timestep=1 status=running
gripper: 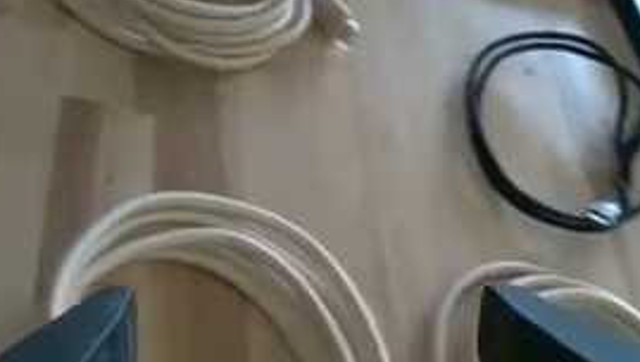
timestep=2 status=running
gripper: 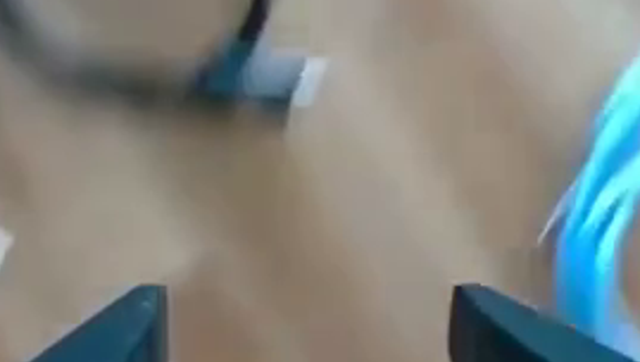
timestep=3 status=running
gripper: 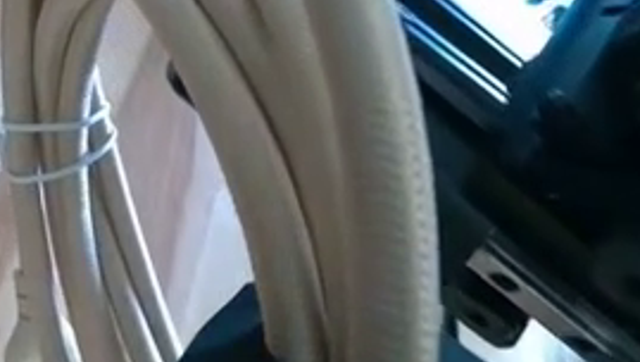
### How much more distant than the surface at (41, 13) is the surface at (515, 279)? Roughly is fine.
approximately 4 cm

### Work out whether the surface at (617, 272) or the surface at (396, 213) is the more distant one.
the surface at (617, 272)

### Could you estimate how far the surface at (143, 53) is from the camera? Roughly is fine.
approximately 36 cm

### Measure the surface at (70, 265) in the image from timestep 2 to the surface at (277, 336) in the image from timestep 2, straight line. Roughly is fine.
approximately 9 cm

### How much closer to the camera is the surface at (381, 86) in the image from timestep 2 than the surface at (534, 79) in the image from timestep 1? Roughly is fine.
18 cm

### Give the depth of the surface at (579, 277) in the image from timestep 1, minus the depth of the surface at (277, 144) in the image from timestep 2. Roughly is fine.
10 cm

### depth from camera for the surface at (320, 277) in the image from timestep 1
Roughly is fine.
approximately 34 cm

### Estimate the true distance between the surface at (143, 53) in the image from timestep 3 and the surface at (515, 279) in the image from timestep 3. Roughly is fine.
approximately 24 cm

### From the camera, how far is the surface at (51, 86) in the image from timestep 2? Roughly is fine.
approximately 31 cm

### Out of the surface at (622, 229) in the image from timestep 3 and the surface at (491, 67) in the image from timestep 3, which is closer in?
the surface at (622, 229) in the image from timestep 3

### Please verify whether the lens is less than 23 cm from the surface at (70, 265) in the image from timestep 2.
no

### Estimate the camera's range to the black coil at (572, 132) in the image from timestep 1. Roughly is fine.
approximately 50 cm

